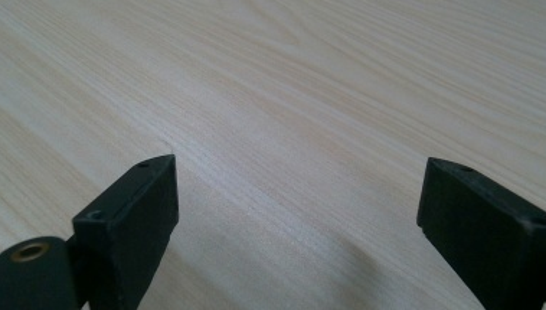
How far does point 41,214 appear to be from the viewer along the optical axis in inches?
4.36

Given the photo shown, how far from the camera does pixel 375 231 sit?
0.408 ft

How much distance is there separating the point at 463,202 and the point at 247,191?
0.247 feet

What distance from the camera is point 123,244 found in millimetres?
62

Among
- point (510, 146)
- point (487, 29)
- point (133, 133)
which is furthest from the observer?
point (487, 29)

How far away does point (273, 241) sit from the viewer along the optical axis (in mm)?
117

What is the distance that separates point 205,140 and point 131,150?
31mm

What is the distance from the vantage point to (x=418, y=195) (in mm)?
136

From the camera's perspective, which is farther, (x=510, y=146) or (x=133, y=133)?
(x=510, y=146)

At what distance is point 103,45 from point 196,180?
0.10 m

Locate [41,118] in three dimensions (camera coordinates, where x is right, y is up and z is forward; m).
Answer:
(-0.101, 0.016, 0.132)

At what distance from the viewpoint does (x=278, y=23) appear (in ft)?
0.63

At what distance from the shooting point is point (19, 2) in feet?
0.56

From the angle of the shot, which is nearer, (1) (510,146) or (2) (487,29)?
(1) (510,146)

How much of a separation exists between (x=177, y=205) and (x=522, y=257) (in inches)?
3.74

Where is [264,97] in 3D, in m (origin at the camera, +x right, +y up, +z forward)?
(-0.004, 0.029, 0.156)

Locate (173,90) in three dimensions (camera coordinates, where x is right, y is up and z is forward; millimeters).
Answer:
(-48, 32, 151)

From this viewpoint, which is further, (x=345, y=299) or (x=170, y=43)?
(x=170, y=43)

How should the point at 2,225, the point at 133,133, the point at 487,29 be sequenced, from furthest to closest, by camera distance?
1. the point at 487,29
2. the point at 133,133
3. the point at 2,225

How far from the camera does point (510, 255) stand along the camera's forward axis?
0.219ft

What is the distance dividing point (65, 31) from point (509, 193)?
204 mm

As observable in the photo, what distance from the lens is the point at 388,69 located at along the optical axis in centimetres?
18.0

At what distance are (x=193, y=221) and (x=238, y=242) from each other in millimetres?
19
